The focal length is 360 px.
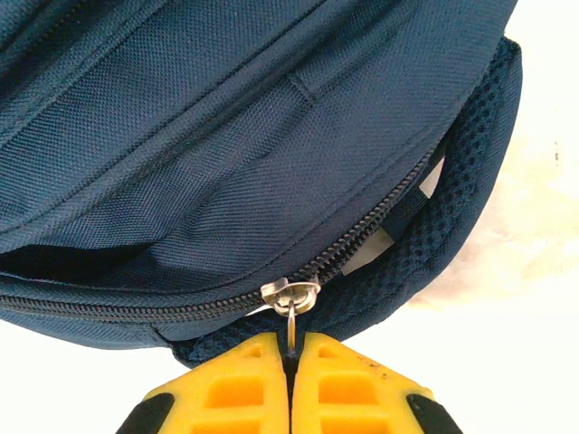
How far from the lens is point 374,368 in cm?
7.2

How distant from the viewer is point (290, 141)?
87 millimetres

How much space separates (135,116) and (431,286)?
0.486ft

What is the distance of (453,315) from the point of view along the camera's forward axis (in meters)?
0.17

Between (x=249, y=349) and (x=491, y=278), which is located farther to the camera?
(x=491, y=278)

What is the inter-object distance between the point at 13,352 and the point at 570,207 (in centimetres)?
28.0

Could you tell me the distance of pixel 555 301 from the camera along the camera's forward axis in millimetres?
169

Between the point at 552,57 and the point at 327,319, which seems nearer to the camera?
the point at 327,319

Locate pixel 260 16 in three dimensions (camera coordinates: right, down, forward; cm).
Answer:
(-0.6, -4.4, 7.6)

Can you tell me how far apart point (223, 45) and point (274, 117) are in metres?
0.02

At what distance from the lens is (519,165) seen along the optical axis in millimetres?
175

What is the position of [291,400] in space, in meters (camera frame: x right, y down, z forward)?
(0.000, 0.032, 0.064)

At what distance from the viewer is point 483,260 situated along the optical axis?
0.17 m

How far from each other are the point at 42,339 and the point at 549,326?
244 mm

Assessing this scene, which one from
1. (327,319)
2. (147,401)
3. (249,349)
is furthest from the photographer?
(327,319)

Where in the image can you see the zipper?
(380, 217)

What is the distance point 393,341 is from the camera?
0.550ft

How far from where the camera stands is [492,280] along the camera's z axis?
0.17 meters
